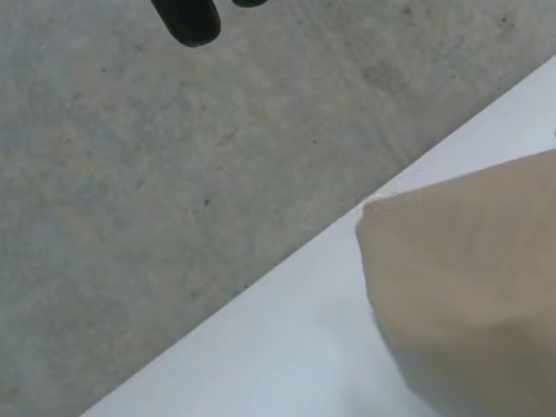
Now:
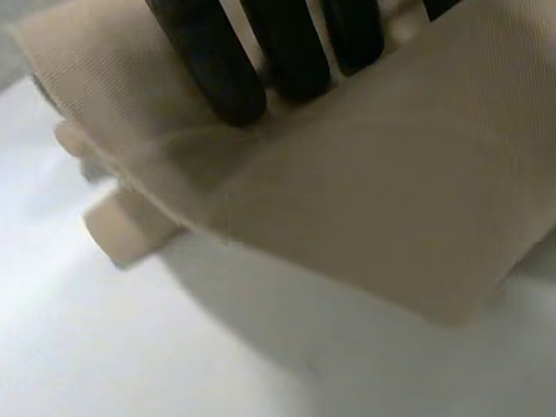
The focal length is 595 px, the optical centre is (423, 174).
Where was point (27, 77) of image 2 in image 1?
[315, 241]
